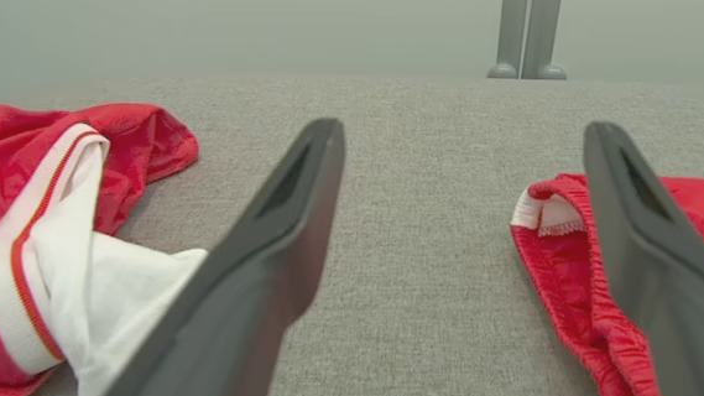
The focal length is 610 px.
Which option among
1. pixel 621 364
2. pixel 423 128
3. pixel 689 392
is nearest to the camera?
pixel 689 392

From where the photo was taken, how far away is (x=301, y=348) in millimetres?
261

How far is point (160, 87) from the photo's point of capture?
47.5 centimetres

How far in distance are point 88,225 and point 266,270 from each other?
0.184 m

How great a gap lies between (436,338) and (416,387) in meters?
0.024

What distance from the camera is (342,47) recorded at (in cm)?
78.2

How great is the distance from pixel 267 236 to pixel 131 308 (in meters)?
0.174

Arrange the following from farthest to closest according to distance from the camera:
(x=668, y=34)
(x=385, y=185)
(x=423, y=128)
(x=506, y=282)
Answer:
1. (x=668, y=34)
2. (x=423, y=128)
3. (x=385, y=185)
4. (x=506, y=282)

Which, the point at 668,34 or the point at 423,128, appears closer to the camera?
the point at 423,128

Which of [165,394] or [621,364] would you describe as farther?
[621,364]

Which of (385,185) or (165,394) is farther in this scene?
(385,185)

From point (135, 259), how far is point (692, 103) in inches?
15.33

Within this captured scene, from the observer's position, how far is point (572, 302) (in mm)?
252

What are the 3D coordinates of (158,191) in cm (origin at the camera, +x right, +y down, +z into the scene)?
(-10.4, -0.5, 35.2)

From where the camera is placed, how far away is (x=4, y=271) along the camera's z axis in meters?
0.232

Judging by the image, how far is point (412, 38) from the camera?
766 mm

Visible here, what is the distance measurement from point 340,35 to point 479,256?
540 mm

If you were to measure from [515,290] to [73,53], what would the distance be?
0.732m

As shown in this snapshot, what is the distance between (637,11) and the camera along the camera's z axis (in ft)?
2.337

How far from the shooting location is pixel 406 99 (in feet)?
1.422

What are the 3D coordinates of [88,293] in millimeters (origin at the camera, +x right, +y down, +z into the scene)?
(-91, 32, 232)

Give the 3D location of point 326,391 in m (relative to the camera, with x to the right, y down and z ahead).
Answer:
(-0.009, 0.073, 0.247)

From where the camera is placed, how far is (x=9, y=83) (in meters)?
0.852
